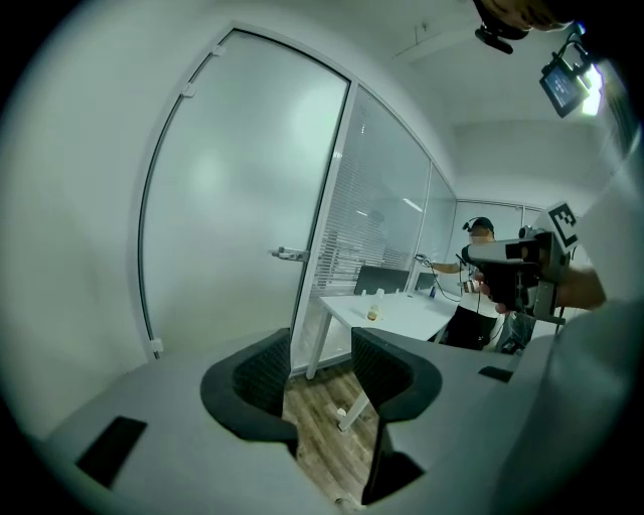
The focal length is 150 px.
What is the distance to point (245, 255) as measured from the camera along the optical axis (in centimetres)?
71.0

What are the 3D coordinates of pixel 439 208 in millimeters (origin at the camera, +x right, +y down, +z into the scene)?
(1498, -613, 1625)

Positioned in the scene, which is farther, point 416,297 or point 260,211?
point 416,297

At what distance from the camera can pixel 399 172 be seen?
1.12 m

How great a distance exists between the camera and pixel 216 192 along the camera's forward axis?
572 mm

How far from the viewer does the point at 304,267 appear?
891 millimetres

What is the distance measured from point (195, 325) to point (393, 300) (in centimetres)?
141.6

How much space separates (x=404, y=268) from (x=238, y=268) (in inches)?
57.53

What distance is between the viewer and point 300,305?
921 mm

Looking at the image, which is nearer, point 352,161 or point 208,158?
point 208,158

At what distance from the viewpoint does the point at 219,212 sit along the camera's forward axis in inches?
23.68

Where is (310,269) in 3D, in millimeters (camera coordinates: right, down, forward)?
(-71, 75, 890)

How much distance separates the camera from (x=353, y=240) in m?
1.04

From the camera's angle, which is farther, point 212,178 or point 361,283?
point 361,283

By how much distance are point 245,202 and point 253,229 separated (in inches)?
5.35

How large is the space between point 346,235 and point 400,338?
947mm

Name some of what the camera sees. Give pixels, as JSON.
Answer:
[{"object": "nearby glass door", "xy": [243, 202]}]

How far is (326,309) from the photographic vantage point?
92.6 centimetres
